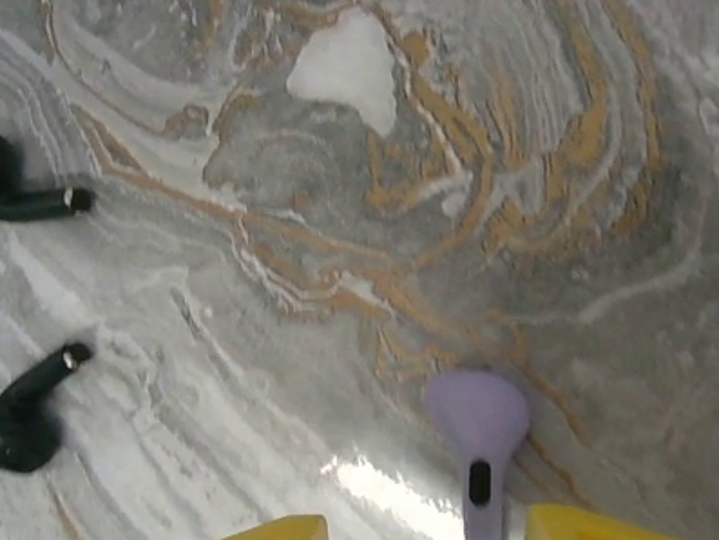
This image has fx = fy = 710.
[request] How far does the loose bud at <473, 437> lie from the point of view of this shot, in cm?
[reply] 10.2
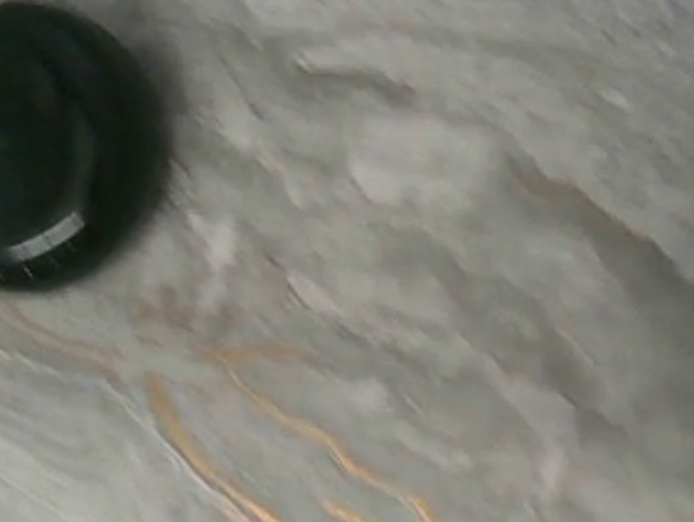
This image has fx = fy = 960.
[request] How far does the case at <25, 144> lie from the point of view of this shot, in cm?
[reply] 15.9
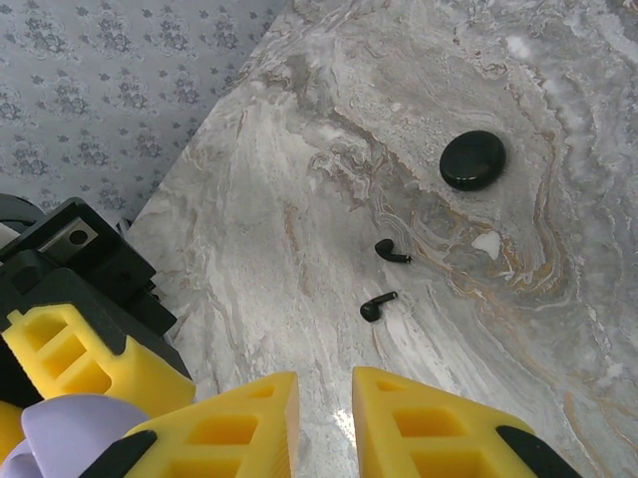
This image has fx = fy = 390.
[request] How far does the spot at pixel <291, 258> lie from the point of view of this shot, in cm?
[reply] 39.6
